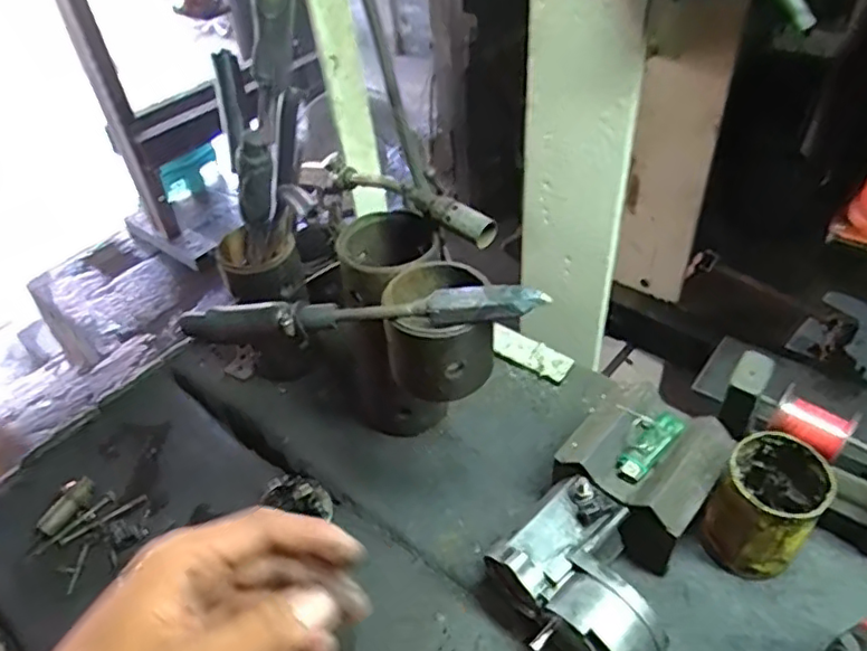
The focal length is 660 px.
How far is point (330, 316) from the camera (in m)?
0.486
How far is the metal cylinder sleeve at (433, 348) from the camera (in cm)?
54.0
